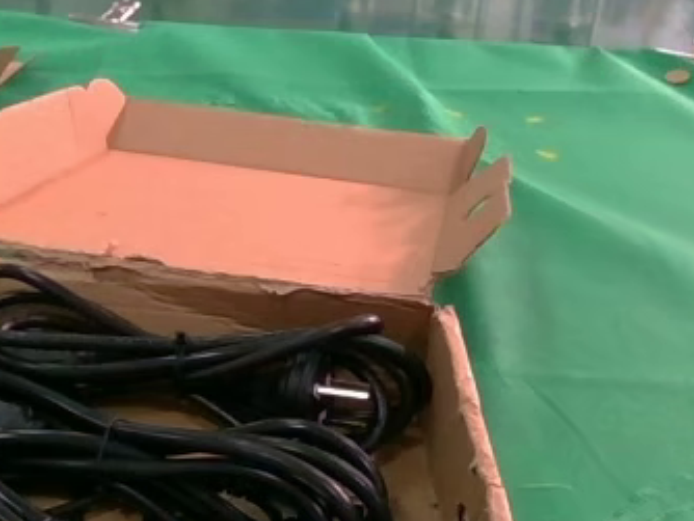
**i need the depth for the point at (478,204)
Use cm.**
41.1

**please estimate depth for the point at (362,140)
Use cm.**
50.3

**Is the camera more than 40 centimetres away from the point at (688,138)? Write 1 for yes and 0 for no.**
1

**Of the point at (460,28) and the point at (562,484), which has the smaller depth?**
point at (562,484)

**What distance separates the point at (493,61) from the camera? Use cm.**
68.5

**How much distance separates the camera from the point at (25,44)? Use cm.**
67.0

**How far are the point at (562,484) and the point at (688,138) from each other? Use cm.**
33.9

